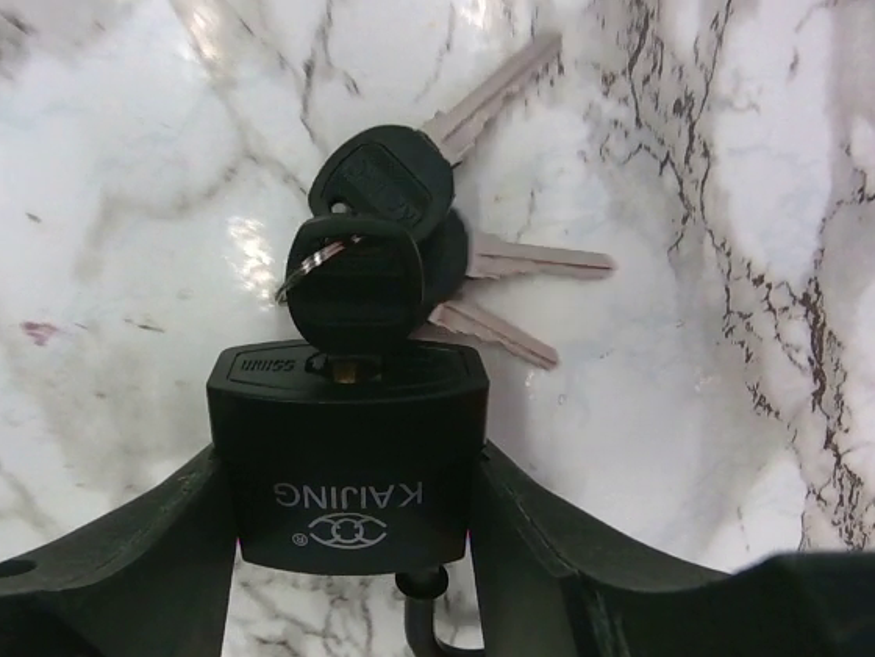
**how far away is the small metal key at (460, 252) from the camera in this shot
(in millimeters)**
135 millimeters.

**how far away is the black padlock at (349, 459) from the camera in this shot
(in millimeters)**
124 millimeters.

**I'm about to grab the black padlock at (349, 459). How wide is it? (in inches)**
2.1 inches.

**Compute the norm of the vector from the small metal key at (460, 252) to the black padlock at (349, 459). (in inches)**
2.0 inches.

